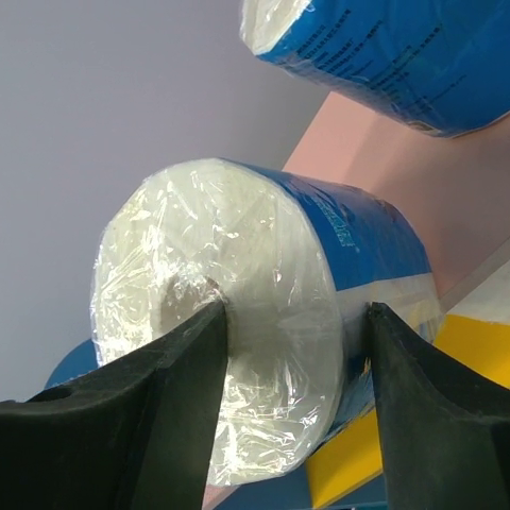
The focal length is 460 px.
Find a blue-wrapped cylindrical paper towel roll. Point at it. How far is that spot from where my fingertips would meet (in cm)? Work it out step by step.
Where the fingertips would meet: pixel (298, 311), depth ≈ 14.9 cm
Blue-wrapped cylindrical paper towel roll: pixel (281, 243), depth ≈ 13.0 cm
Ahead = object depth - fingertip depth = 13.0 - 14.9 = -1.9 cm
Right of the fingertips ≈ -0.4 cm
Down from the fingertips ≈ -2.1 cm
Straight-line distance = sqrt(ahead^2 + right^2 + down^2) = sqrt((-1.9)^2 + (-0.4)^2 + (-2.1)^2) = 2.9 cm
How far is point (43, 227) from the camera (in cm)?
43.3
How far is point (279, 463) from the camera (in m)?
0.139
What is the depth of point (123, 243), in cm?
15.5
